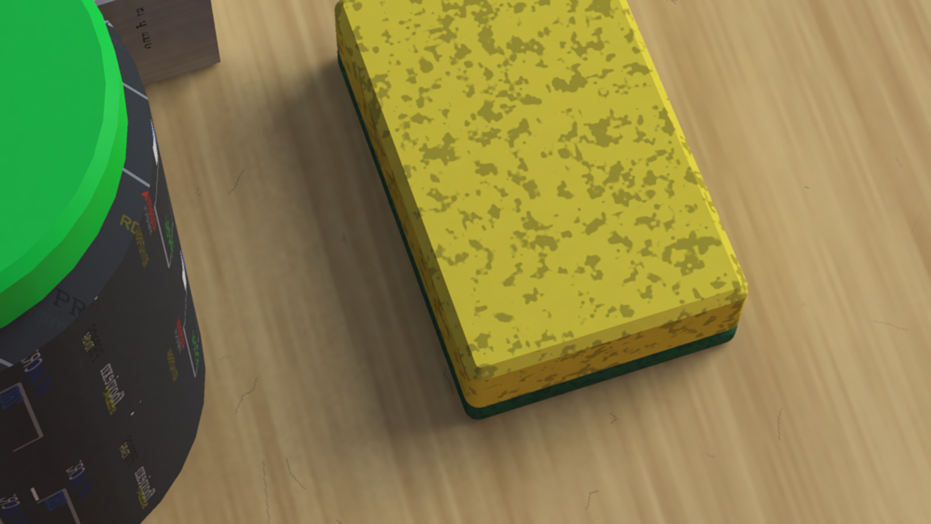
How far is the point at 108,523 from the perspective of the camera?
457 millimetres

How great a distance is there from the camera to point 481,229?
47.8 centimetres

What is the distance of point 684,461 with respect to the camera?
0.484 meters

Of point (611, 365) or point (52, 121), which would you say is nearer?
point (52, 121)

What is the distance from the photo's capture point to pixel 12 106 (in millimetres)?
372

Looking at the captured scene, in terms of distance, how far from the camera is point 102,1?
0.483 m

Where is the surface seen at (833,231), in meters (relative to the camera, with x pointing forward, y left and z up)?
(0.507, -0.080, 0.007)

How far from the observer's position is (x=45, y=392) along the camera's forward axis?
1.280 ft

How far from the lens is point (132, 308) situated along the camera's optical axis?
0.398 meters

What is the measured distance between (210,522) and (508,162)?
0.096 meters

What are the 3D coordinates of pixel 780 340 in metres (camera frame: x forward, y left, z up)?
(0.496, -0.067, -0.017)

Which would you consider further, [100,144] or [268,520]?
[268,520]

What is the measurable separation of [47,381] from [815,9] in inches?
8.68

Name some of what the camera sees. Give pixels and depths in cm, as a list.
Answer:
- sponge [538,191]: 48.2 cm

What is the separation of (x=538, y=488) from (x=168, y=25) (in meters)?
0.127

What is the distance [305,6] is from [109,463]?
5.43 inches

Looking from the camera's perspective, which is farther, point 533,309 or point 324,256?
point 324,256

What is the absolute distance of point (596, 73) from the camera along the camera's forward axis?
49.4 centimetres
